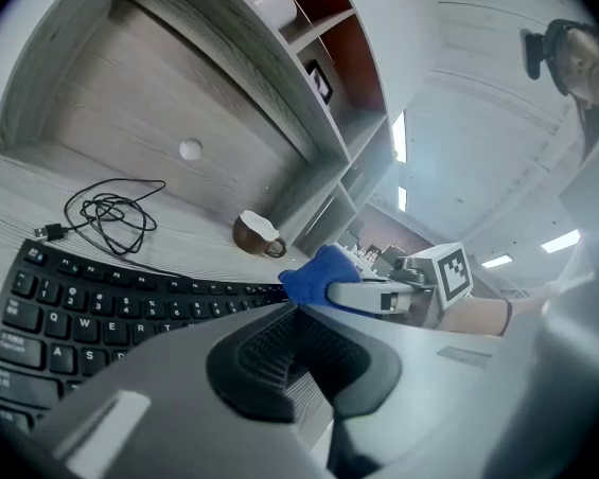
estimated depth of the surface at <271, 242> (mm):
354
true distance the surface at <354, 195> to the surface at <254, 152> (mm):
435
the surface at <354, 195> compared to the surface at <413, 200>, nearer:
surface at <354, 195>
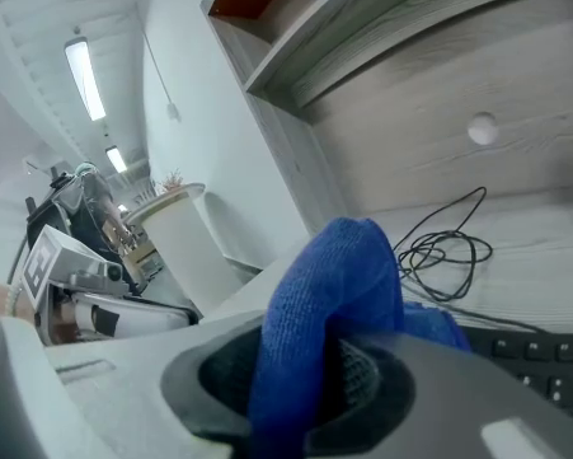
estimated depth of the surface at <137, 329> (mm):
115
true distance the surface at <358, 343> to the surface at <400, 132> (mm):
349
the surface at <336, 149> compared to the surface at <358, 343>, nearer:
surface at <358, 343>
